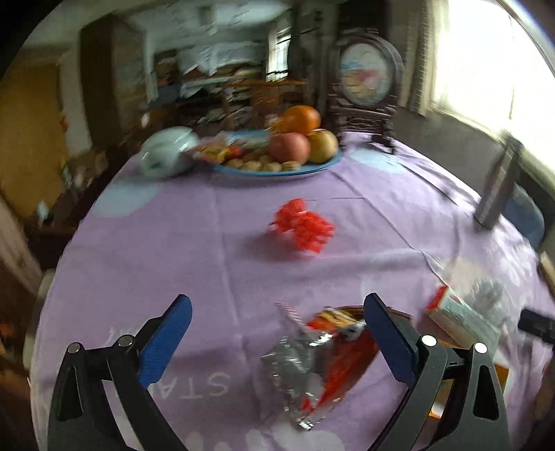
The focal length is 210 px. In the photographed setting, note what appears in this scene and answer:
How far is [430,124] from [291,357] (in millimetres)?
1611

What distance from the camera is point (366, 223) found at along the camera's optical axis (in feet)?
0.956

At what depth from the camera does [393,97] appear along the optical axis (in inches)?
18.90

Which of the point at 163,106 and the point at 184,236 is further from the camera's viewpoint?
the point at 163,106

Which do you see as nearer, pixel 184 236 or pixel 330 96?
pixel 184 236

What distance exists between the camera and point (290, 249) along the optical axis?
25.1cm

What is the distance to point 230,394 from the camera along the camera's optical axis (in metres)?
0.130

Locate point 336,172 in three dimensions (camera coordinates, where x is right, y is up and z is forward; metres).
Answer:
(0.121, 0.133, 0.418)

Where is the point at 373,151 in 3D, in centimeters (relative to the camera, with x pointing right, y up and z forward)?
(28.3, 25.3, 55.5)

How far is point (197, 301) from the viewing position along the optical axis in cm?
19.5

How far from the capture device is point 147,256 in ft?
0.779

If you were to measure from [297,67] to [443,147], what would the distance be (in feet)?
7.876

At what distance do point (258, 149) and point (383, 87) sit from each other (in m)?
0.424

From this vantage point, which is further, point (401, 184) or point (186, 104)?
point (186, 104)

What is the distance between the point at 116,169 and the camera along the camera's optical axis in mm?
1643

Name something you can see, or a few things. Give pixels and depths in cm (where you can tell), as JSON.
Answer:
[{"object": "purple tablecloth", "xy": [207, 243], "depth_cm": 25.8}, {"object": "red snack wrapper", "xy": [319, 361]}]

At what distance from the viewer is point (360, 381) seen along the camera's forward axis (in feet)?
0.446

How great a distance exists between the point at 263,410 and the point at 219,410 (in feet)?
0.111
